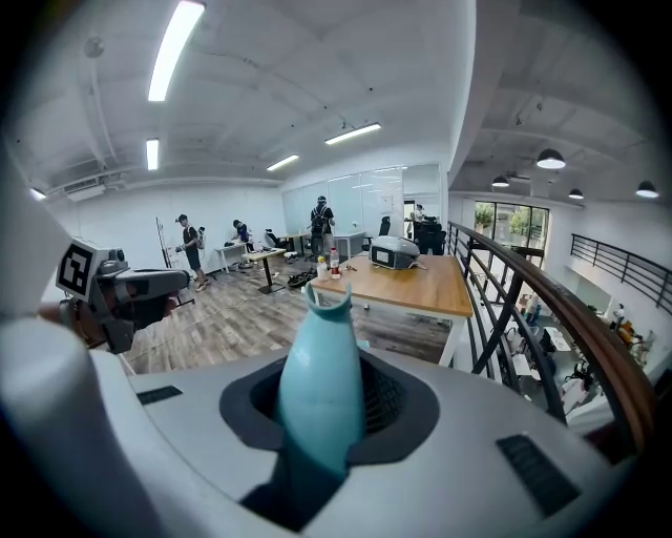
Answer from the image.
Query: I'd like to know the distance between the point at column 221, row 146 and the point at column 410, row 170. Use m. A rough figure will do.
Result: 5.4 m
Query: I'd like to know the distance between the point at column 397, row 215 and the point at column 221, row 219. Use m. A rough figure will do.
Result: 5.2 m
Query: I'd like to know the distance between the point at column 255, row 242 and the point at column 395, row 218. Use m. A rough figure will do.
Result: 4.6 m
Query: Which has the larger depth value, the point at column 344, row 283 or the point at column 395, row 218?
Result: the point at column 395, row 218
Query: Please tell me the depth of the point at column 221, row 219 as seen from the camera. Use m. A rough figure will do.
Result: 4.2 m
